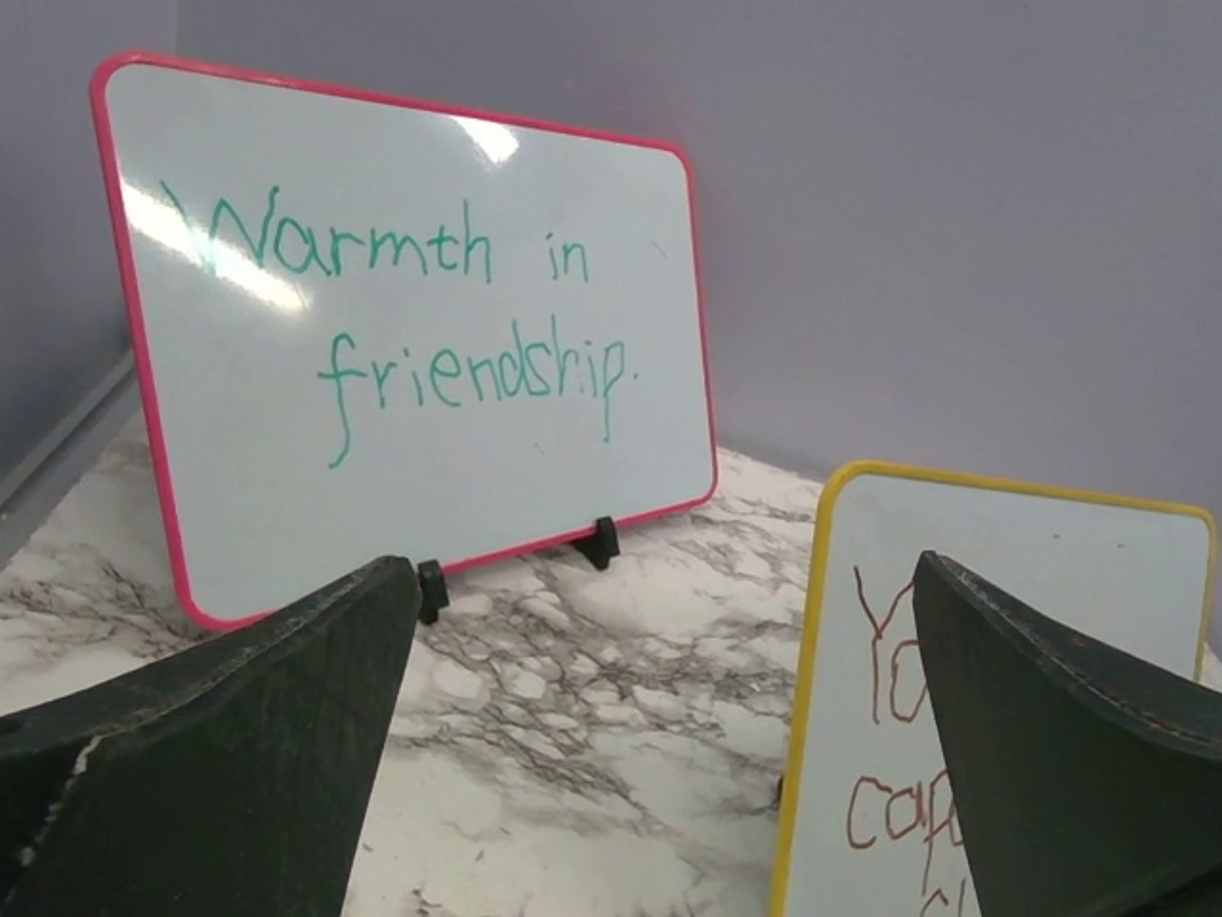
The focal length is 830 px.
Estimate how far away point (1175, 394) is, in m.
0.892
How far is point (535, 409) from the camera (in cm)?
58.5
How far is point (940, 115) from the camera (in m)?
0.692
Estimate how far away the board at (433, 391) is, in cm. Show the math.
Physical size ≈ 29.4 cm
Edge pixels: (383, 97), (463, 564)
Size in the image = √((463 - 383)² + (564 - 97)²) = 474 px
Distance from the camera = focal length × physical size / size in the image = 830 × 29.4 / 474 = 51.5 cm
